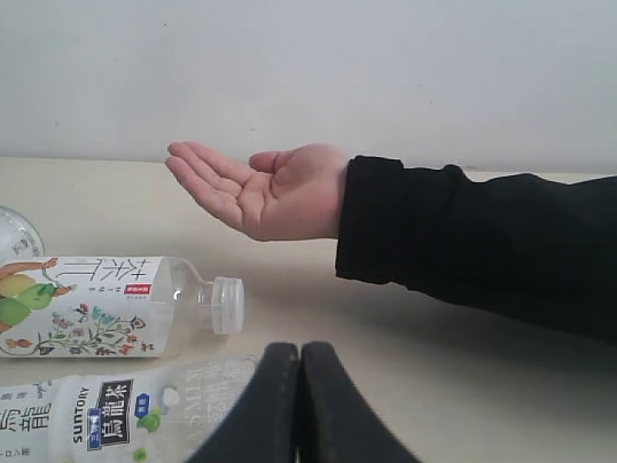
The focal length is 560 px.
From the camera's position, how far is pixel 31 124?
2.283 feet

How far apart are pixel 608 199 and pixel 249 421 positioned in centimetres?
30.9

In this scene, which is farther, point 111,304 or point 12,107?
point 12,107

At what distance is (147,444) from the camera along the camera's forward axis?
277 millimetres

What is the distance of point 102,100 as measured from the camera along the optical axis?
2.207 ft

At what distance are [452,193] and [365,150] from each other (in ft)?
1.137

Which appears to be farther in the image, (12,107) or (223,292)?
(12,107)

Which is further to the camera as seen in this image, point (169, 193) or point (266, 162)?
point (169, 193)

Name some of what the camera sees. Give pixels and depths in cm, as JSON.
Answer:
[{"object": "blue-label bottle", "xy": [45, 437], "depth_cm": 27.4}, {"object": "pear-label bottle", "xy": [80, 306], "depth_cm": 36.9}]

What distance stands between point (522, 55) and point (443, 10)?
10.1 cm

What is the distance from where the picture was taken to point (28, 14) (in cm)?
62.3

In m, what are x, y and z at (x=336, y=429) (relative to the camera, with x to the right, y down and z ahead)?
(0.004, 0.029, 0.083)

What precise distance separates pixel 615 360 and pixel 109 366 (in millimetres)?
355

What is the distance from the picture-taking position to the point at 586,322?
33.4 centimetres

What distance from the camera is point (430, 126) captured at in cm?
66.6

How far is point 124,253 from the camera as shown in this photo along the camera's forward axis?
1.702ft

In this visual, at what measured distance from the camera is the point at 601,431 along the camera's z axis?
0.356m

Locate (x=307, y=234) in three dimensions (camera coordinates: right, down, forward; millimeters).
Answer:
(0, 2, 379)
